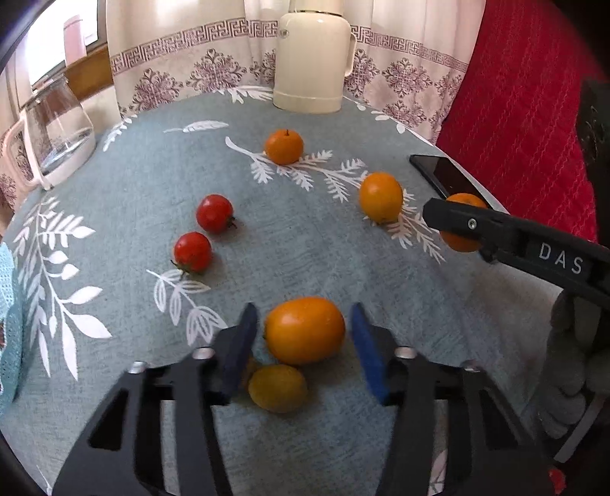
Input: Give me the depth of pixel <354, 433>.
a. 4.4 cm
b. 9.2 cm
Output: b
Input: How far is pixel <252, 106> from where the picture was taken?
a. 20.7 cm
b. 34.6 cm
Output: b
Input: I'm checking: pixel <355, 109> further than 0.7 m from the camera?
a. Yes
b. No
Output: b
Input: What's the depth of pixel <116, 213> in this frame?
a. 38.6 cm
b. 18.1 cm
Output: b
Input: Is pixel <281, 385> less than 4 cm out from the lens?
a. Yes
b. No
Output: b
